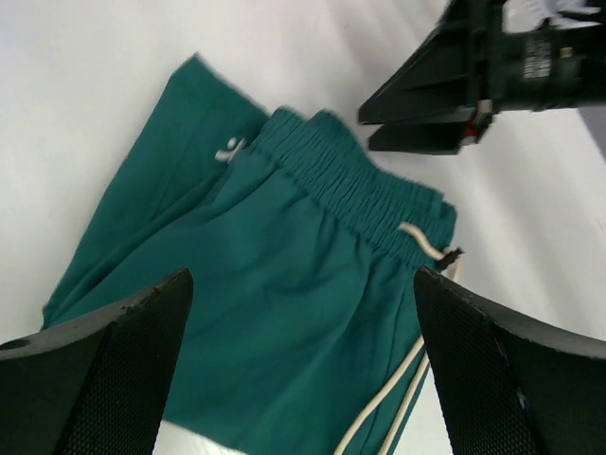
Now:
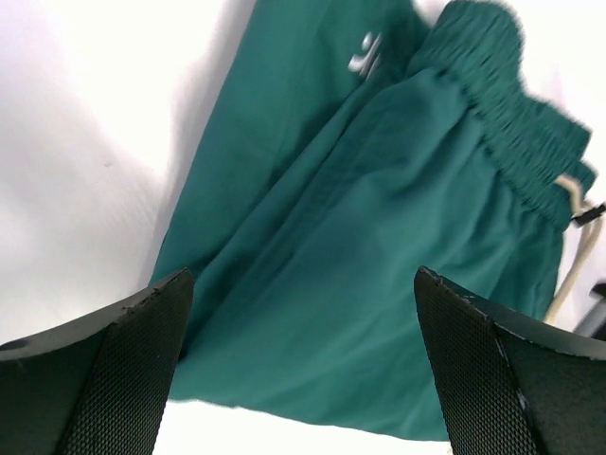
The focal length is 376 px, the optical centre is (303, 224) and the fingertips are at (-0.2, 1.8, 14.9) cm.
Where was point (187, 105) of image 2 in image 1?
[95, 179]
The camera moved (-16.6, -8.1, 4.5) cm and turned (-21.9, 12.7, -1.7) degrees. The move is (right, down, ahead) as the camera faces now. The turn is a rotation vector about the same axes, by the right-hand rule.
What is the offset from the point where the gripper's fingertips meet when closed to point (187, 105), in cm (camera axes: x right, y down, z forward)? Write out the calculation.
Same point in image 1: (95, 179)
Lens distortion: small
With the camera's turn undone = (95, 179) rotated by (21.9, -12.7, 1.7) degrees = (-74, -19)
Parallax in x = -74 − 187 = -261 px
Pixels from centre = -74 − 303 = -377 px
Depth = (focal length × move right − pixels from centre × move ahead) ÷ parallax = (376 × (-16.6) − (-377) × 4.5) ÷ (-261) = (-6241.6 − (-1696.5)) ÷ (-261) = -4545.1 ÷ (-261) = 17.4 cm
Right of the camera = (x − centre x) × depth ÷ focal length = (187 − 303) × 17.4 ÷ 376 = -5.4 cm
Down from the camera = (y − centre y) × depth ÷ focal length = (105 − 224) × 17.4 ÷ 376 = -5.5 cm
Offset = (right, down, depth) − fingertips = (-5.4, -5.5, 17.4) − (-0.2, 1.8, 14.9) = (-5.2, -7.3, 2.5) cm
Would closing now pinch that exact spot? no
